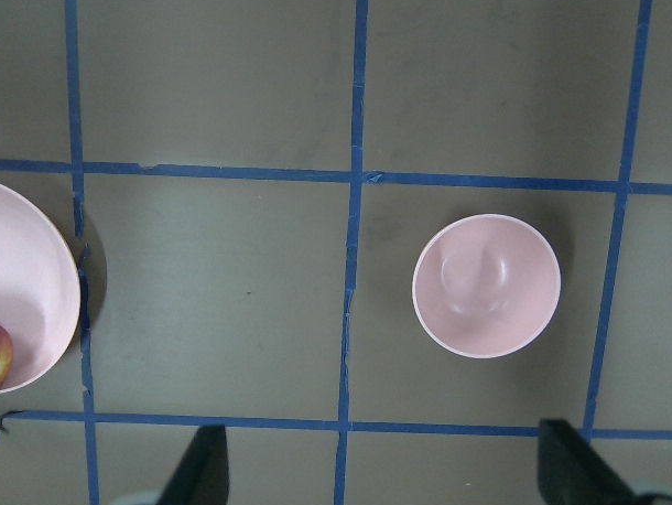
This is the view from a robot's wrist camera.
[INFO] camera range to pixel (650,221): 453 millimetres
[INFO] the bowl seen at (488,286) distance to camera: 463 millimetres
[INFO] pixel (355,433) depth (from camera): 493 millimetres
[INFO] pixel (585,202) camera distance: 450 millimetres
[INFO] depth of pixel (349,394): 485 millimetres
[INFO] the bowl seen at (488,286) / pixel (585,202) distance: 112 millimetres
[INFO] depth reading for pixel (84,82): 433 millimetres
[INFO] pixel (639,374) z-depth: 480 millimetres
